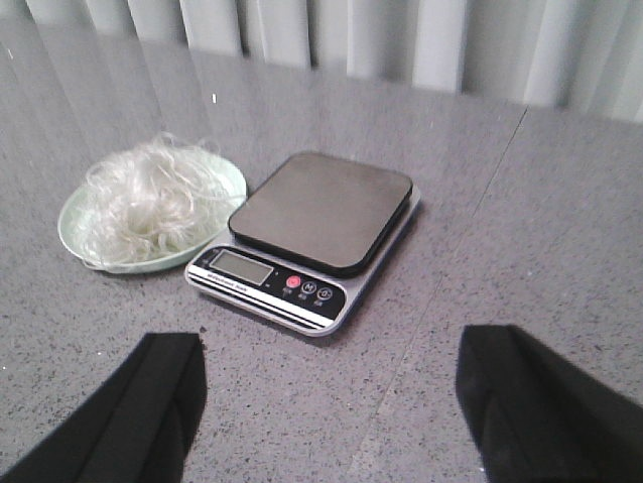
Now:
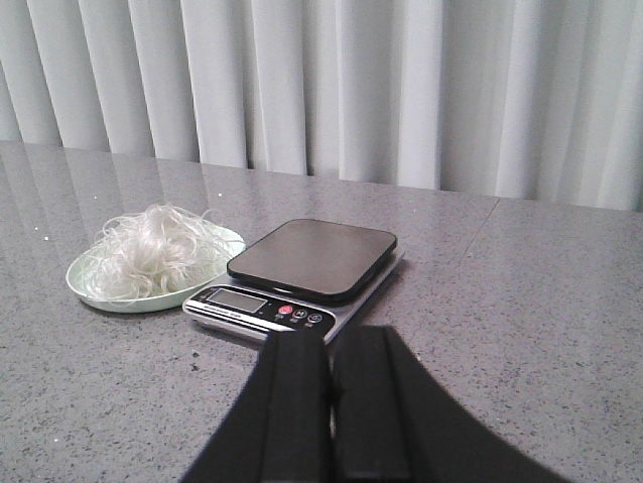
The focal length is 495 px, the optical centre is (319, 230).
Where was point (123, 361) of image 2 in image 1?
[129, 337]
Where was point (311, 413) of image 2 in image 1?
on the gripper
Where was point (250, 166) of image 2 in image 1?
[245, 53]
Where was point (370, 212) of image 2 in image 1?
[382, 128]
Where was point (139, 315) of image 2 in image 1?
[140, 276]
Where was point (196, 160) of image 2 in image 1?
[183, 42]
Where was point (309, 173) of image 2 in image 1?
[313, 64]
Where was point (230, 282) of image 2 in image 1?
[233, 242]
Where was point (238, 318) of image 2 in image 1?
[244, 292]
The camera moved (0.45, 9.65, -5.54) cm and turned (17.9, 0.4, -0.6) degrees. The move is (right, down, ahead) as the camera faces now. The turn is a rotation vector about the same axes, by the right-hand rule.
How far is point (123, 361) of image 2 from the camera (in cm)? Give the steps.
Same point in image 1: (129, 337)
Lens distortion: small
Without the rotation = (129, 337) rotated by (-17.9, -0.4, 0.6) degrees = (98, 515)
Parallax in y = 515 - 361 = 154 px
Pixels from centre = 515 - 230 = 285 px
Depth = (focal length * move down - pixels from centre * move ahead) / parallax = (495 * 9.65 - 285 * (-5.54)) / 154 = (4776.75 - (-1578.9)) / 154 = 6355.65 / 154 = 41.3 cm
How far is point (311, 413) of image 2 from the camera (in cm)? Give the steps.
Same point in image 1: it moves with the camera, so can't triangulate
Depth ~ 7.9 cm
